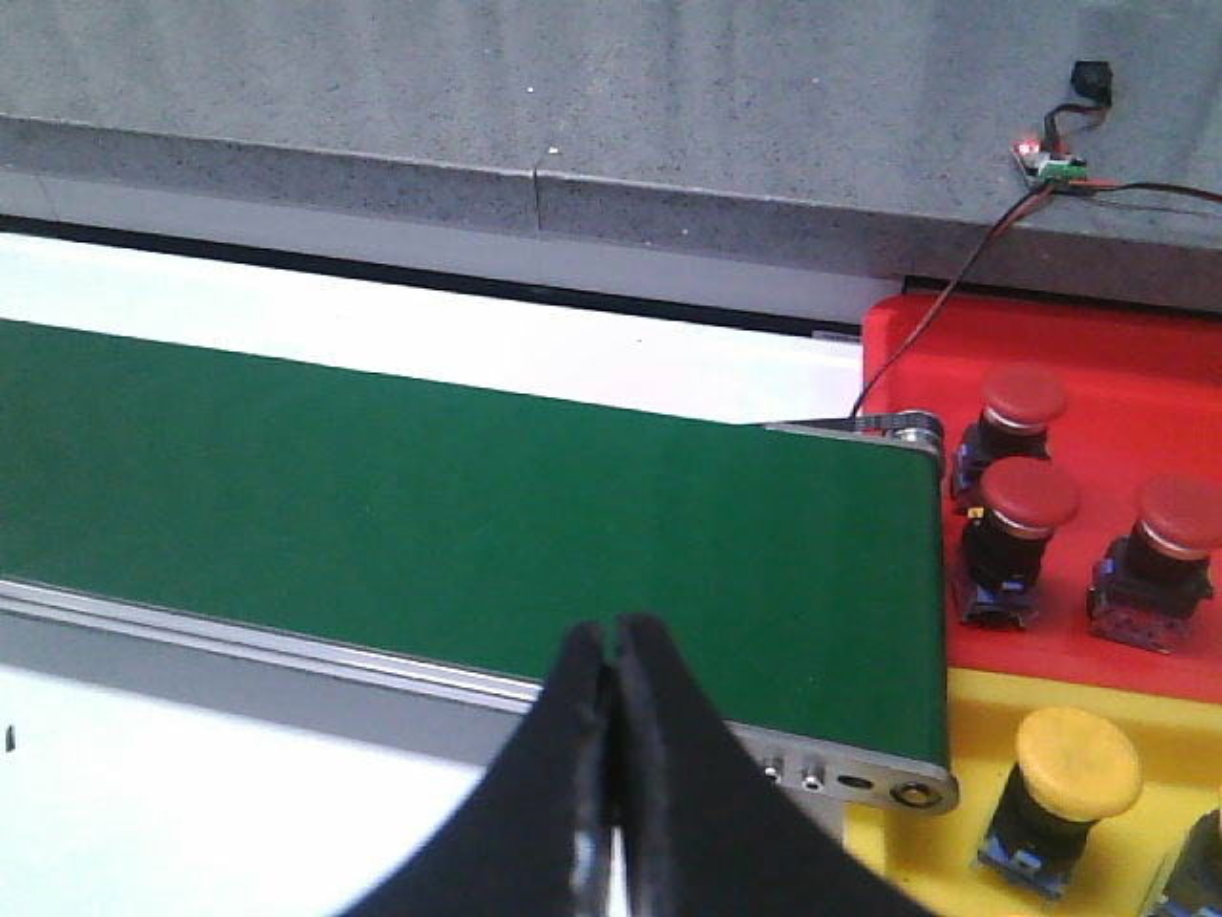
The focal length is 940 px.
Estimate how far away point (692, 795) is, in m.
0.075
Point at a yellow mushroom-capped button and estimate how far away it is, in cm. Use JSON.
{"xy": [1079, 765], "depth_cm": 29.9}
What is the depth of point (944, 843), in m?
0.357
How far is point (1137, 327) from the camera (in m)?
0.531
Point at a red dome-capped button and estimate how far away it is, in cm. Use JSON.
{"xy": [1028, 491], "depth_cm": 38.3}
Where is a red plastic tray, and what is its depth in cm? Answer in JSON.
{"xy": [1138, 371], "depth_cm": 54.1}
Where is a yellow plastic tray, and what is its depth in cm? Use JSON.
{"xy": [927, 854], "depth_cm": 35.5}
